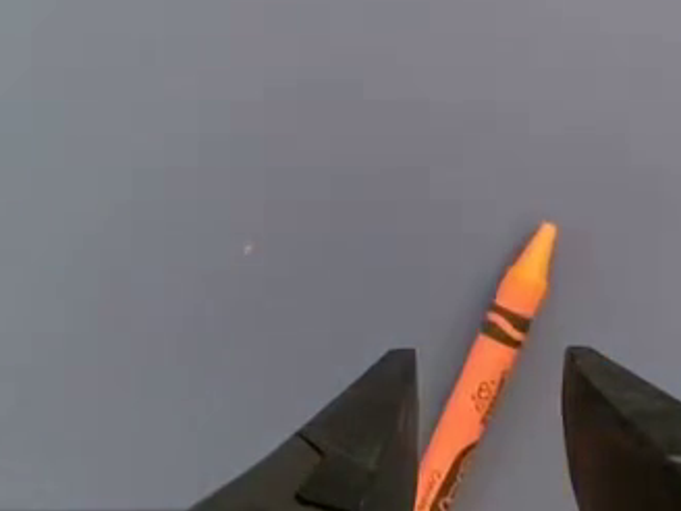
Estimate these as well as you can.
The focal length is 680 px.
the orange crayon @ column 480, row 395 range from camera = 128 mm
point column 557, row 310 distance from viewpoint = 133 mm
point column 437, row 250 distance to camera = 132 mm
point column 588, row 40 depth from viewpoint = 128 mm
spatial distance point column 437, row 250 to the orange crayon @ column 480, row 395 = 30 mm
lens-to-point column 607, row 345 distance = 134 mm
